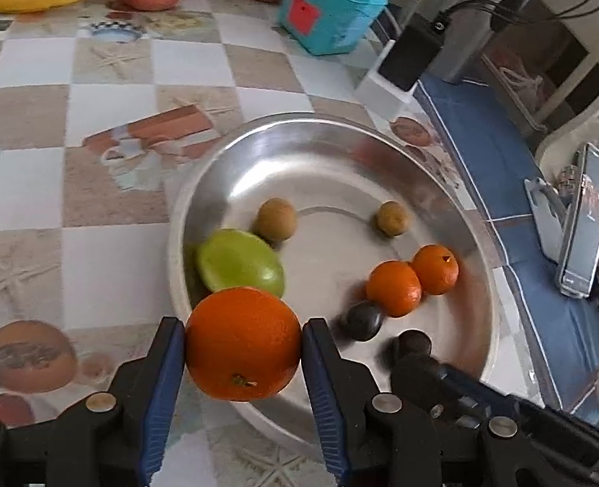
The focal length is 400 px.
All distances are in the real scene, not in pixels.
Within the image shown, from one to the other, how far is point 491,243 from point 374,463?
329 mm

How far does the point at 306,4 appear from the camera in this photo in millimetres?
343

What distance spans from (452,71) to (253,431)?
49.0cm

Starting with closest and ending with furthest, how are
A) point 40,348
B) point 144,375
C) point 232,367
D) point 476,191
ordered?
point 144,375, point 232,367, point 40,348, point 476,191

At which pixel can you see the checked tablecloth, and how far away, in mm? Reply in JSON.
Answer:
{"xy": [18, 194], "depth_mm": 197}

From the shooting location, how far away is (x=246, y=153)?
25.1cm

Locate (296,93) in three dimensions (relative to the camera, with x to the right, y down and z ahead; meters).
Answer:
(0.000, -0.132, 0.335)

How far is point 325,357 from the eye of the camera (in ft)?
0.353

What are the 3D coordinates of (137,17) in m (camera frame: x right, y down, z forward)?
(-0.148, -0.215, 0.308)

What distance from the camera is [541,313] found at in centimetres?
34.5

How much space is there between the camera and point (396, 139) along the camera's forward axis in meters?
0.364

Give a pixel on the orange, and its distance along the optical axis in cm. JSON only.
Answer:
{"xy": [242, 342], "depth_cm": 11.9}

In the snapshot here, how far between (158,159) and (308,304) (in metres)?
0.137

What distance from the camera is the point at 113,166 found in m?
0.233

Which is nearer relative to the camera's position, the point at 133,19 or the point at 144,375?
the point at 144,375

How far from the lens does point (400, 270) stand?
249 mm

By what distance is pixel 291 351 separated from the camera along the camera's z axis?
12.5 cm

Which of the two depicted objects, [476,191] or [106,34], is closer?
[106,34]

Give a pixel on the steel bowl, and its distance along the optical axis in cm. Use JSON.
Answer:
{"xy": [299, 137], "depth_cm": 27.8}

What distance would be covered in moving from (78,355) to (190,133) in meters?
0.170
